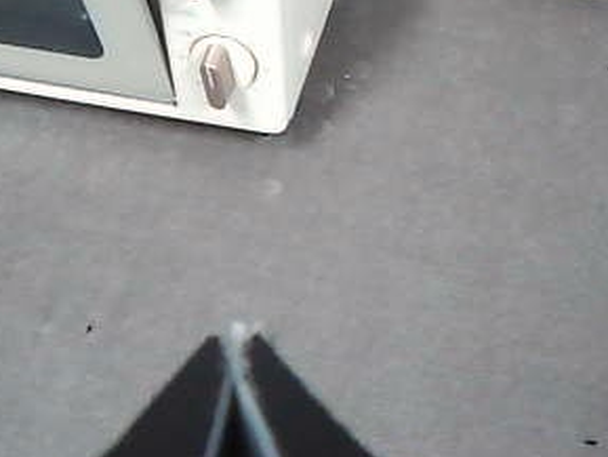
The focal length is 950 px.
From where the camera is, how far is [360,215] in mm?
524

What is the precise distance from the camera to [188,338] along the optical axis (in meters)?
0.48

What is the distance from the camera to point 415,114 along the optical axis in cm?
56.7

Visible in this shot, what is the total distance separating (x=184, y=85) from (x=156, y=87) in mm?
21

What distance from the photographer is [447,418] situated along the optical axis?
1.495 feet

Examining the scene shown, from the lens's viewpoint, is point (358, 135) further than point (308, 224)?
Yes

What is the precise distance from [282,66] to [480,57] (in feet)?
0.54

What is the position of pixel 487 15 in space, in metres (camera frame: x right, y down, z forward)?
(0.118, -0.137, 0.615)

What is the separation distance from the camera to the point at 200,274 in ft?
1.65

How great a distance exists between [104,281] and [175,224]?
5.1cm

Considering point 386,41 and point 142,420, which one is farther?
point 386,41

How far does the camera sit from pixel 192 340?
0.48 m

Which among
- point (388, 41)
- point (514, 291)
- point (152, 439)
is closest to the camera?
point (152, 439)

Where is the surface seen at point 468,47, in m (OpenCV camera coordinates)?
(0.103, -0.114, 0.598)

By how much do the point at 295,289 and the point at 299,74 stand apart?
0.12m

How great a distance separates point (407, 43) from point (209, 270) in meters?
0.21

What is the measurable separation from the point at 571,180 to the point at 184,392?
458 mm

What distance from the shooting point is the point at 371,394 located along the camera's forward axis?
1.518ft

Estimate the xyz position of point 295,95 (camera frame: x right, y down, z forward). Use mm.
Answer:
(-5, -74, 525)

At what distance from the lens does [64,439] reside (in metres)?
0.45

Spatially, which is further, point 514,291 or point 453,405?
point 514,291

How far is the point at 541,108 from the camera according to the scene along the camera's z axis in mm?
567

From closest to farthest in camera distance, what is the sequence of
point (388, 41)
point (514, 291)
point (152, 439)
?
point (152, 439) < point (514, 291) < point (388, 41)
